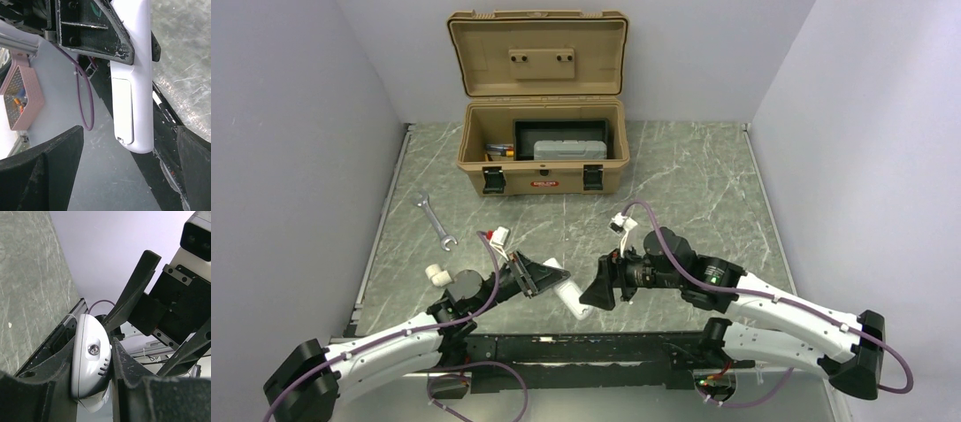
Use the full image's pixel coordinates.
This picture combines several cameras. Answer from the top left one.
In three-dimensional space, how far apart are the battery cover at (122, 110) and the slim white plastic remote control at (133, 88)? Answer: 26mm
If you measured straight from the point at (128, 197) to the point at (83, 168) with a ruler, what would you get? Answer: 153mm
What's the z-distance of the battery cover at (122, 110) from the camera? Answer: 174mm
